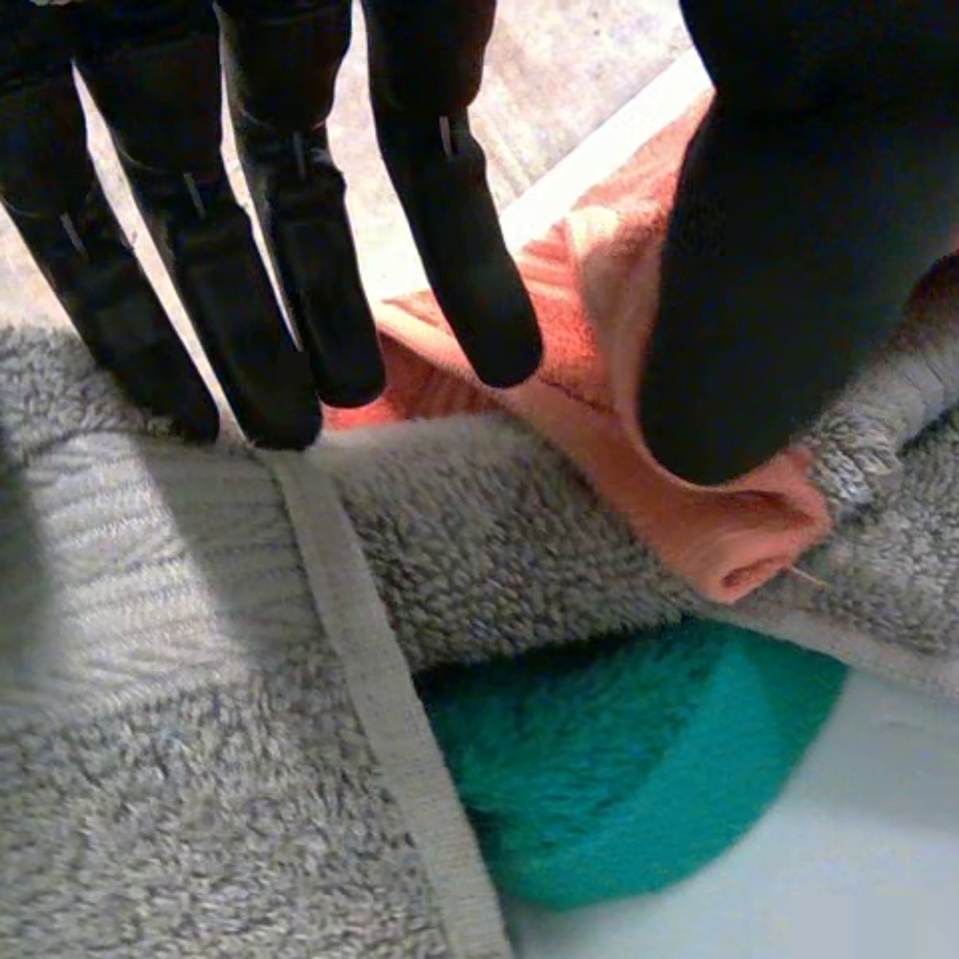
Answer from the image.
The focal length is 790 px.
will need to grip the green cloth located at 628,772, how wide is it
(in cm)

About 3.5 cm.

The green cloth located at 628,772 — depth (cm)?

Roughly 10.8 cm.

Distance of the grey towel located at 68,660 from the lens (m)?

That's 0.101 m.

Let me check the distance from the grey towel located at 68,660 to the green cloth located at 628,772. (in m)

roughly 0.076 m

